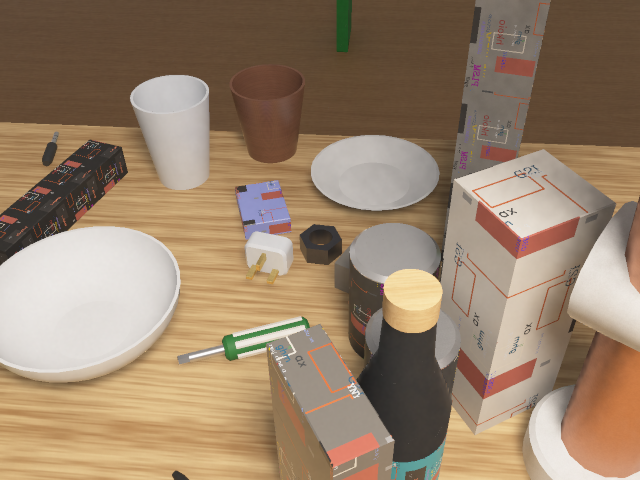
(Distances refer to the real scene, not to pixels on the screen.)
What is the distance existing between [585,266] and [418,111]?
6.986 ft

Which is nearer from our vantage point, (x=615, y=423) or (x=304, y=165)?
(x=615, y=423)

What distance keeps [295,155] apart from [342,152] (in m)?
0.062

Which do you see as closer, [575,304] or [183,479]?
[575,304]

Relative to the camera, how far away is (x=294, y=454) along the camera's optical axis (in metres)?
0.419

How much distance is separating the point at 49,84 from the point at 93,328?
2.291m

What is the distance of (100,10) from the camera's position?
317.6 centimetres

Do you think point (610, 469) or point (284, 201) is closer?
point (610, 469)

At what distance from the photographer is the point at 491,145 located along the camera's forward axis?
59.4cm

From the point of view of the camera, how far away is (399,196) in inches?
30.56

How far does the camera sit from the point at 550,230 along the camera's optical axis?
0.417 metres

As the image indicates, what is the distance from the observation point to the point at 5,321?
2.024 ft

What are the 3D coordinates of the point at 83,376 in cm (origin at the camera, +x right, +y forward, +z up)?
(-19.0, 54.8, -11.0)

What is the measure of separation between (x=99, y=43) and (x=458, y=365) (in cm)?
276.7

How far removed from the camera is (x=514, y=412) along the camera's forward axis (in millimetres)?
556

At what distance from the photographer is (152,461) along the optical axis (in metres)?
0.535

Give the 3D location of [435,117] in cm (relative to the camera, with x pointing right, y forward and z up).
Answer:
(41.0, 242.3, 43.5)
